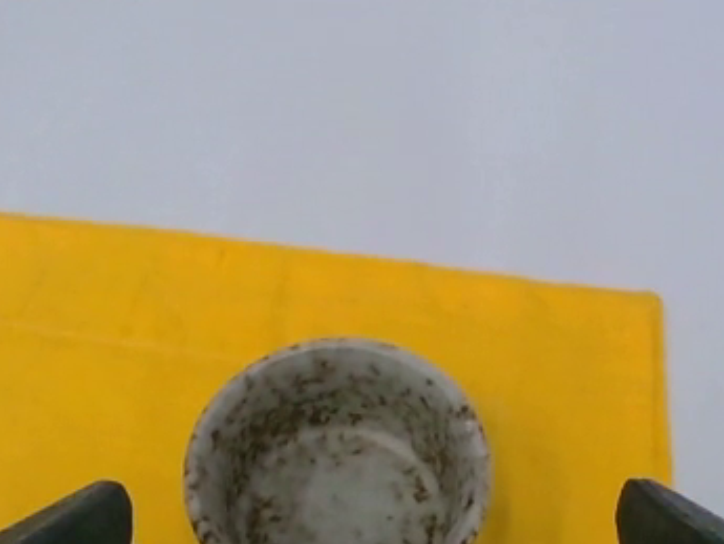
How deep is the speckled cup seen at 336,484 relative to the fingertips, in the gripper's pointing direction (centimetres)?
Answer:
4.7 centimeters
